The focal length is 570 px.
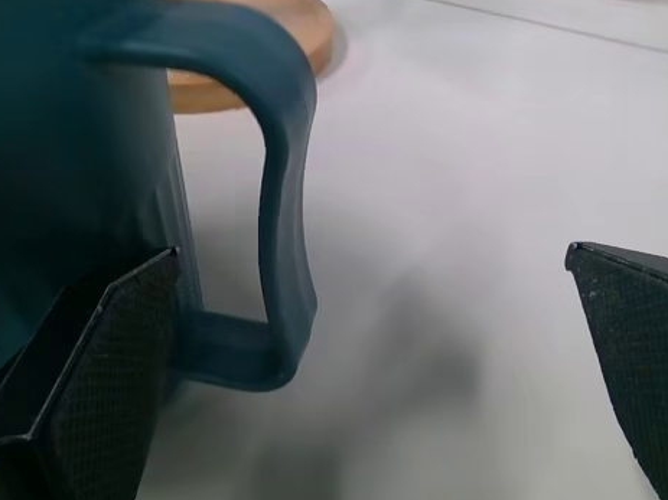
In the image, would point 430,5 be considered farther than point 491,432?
Yes

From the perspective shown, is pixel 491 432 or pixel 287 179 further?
pixel 491 432

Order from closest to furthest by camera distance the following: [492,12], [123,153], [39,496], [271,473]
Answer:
[39,496] → [123,153] → [271,473] → [492,12]

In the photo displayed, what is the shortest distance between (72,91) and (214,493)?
79mm

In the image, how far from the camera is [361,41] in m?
0.282

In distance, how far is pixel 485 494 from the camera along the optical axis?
11.3cm

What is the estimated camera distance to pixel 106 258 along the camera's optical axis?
0.281 feet

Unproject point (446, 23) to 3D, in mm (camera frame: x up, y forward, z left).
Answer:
(119, 296, -59)

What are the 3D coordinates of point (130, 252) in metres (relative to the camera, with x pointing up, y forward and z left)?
(0.000, 0.091, 0.033)

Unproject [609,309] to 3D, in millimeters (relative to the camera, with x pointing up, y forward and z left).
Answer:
(-9, 89, -43)

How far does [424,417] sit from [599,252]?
2.13 inches

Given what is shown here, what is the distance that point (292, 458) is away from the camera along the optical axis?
0.385 feet

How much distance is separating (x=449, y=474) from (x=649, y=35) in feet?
0.877

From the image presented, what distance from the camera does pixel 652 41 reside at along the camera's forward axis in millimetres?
283

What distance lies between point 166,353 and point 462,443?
2.68 inches

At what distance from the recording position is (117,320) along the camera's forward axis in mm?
71

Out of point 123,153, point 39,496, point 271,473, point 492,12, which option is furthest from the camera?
point 492,12

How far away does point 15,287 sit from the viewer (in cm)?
7.8

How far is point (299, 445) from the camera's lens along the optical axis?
120 mm

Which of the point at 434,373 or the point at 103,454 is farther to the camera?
the point at 434,373

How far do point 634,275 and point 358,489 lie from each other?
0.066 metres

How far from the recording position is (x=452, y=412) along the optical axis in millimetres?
127

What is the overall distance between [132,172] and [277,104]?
2.7cm
